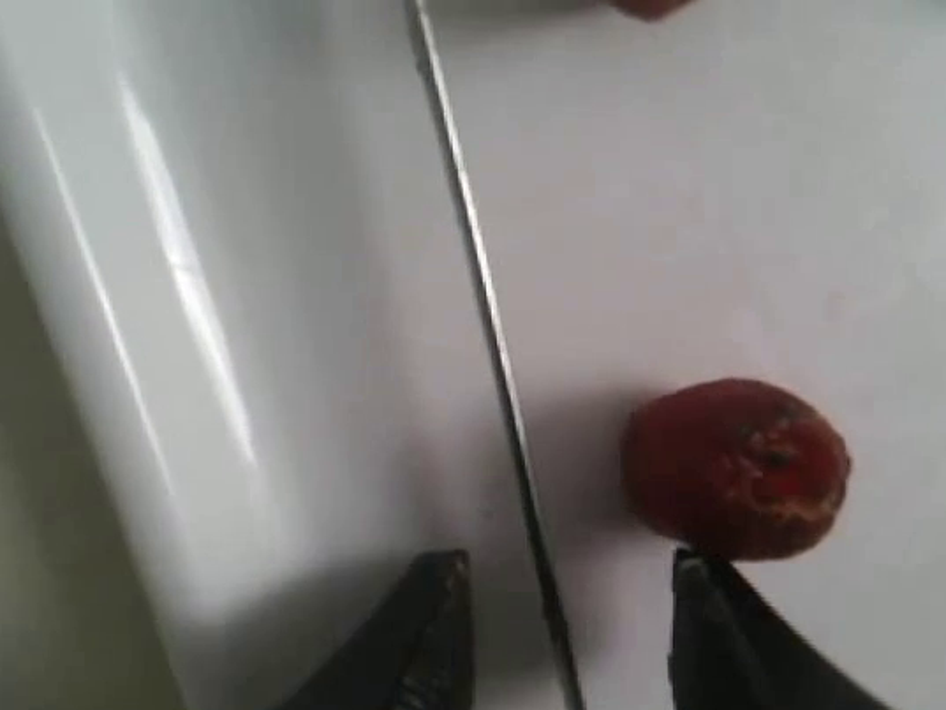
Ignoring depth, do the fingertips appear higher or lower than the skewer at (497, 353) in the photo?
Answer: Lower.
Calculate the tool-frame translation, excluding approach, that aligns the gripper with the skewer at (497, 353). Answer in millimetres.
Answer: Left by 10 mm, then up by 34 mm.
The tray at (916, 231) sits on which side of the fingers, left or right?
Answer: Right.
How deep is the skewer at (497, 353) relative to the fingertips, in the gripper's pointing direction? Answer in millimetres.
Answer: 11 mm.
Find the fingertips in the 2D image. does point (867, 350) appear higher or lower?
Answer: Higher.
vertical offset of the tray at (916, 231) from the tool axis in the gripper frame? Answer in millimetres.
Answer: Up by 47 mm.
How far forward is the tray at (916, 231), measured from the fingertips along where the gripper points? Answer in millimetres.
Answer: 29 mm.
